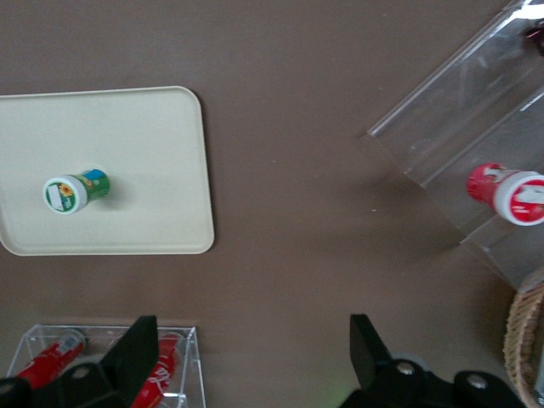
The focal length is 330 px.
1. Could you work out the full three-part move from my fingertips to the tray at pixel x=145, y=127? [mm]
left: 194 / up: 126 / forward: 368
